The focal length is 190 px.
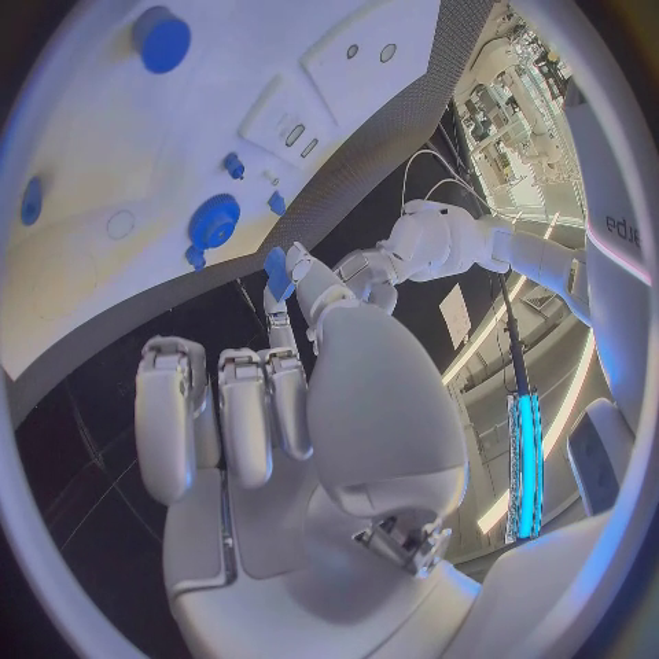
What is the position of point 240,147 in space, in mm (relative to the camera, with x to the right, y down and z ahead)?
(-72, -127, 122)

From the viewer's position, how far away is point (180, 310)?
60.1 cm

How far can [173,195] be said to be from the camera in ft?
0.345

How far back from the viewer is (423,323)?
103.5 centimetres

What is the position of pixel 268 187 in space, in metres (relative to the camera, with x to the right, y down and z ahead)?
(-0.071, -0.146, 0.205)

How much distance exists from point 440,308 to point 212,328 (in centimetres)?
126.4

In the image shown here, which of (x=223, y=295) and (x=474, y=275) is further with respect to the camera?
(x=474, y=275)

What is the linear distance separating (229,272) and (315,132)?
26.0cm

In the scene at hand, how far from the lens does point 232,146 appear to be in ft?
0.375

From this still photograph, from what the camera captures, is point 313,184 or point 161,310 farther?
point 313,184

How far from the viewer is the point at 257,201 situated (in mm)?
213

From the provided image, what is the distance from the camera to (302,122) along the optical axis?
0.136 meters

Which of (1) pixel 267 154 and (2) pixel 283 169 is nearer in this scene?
(1) pixel 267 154

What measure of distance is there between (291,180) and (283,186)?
1.4cm

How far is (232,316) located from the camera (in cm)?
79.3

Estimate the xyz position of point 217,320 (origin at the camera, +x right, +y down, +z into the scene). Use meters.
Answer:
(-0.464, -0.031, 0.730)

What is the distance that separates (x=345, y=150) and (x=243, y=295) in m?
0.750

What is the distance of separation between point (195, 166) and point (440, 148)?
812 millimetres

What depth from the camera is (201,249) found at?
172 mm

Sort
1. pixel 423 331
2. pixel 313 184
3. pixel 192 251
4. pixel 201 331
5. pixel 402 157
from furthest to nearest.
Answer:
pixel 423 331, pixel 201 331, pixel 402 157, pixel 313 184, pixel 192 251

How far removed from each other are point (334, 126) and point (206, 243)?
186 millimetres

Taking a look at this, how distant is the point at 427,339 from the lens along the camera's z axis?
3.426 feet

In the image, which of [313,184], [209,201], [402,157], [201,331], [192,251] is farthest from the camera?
[201,331]
